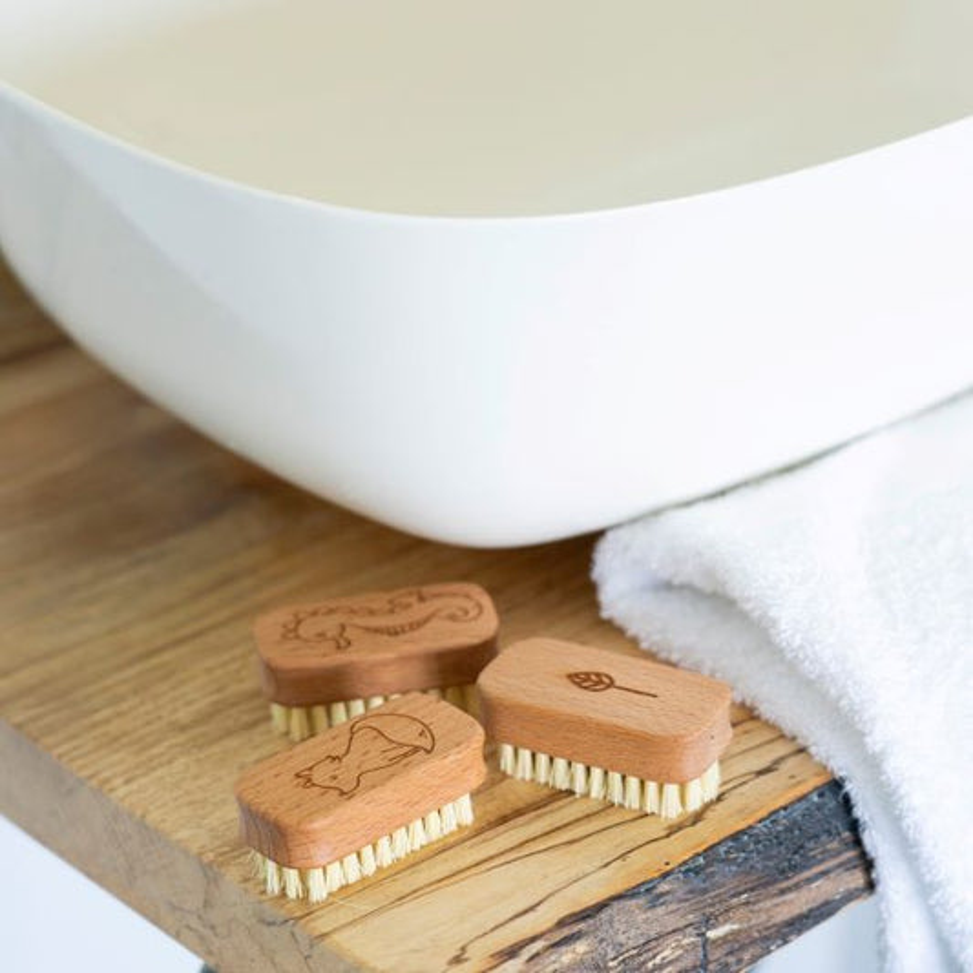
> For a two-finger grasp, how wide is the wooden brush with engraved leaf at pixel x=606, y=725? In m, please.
0.052 m
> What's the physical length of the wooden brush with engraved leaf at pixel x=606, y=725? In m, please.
0.090 m
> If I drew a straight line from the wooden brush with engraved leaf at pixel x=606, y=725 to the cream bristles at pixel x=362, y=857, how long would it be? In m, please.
0.098 m
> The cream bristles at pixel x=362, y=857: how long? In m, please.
0.076 m
